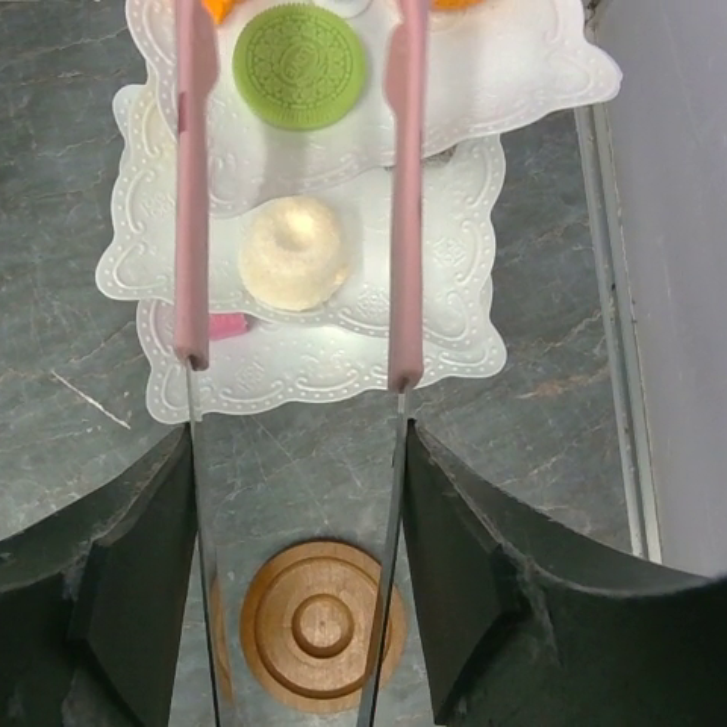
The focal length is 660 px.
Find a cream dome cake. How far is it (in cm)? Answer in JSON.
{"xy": [294, 261], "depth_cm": 31.1}
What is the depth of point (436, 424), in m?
0.464
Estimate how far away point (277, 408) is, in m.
0.461
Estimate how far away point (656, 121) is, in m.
0.485
